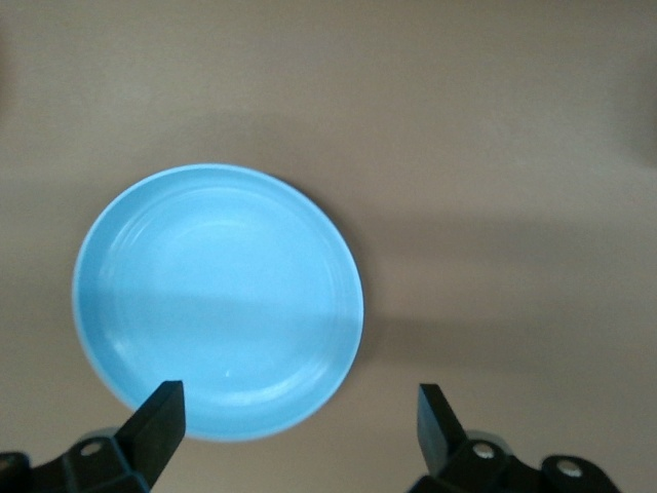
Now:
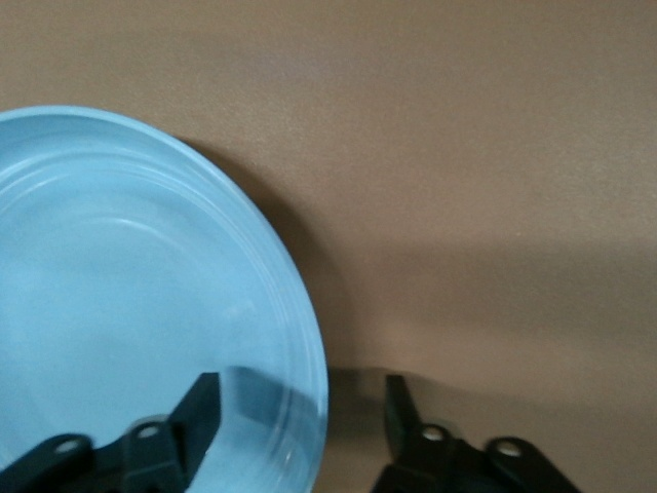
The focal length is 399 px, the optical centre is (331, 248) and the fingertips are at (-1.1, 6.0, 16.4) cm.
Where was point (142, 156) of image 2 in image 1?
[248, 187]
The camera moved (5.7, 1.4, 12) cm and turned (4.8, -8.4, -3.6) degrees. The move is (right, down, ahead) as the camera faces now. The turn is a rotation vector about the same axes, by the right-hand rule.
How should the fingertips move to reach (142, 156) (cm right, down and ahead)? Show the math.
Same point in image 1: (248, 187)
Lens distortion: small
Without the rotation = (248, 187) rotated by (-4.8, 8.4, 3.6) degrees = (311, 219)
Disparity in x = 311 - 142 = 169 px
Pixels from centre = 311 - 331 = -20 px
Depth = (focal length * move right - pixels from centre * move ahead) / disparity = (399 * 5.7 - (-20) * 12) / 169 = (2274.3 - (-240)) / 169 = 2514.3 / 169 = 14.9 cm
Right of the camera = (x - centre x) * depth / focal length = (142 - 331) * 14.9 / 399 = -7.1 cm
Down from the camera = (y - centre y) * depth / focal length = (156 - 248) * 14.9 / 399 = -3.4 cm
Offset = (right, down, depth) - fingertips = (-7.1, -3.4, 14.9) - (-1.1, 6.0, 16.4) = (-6.0, -9.4, -1.5) cm
If I closed now, would that point be between the fingertips? no
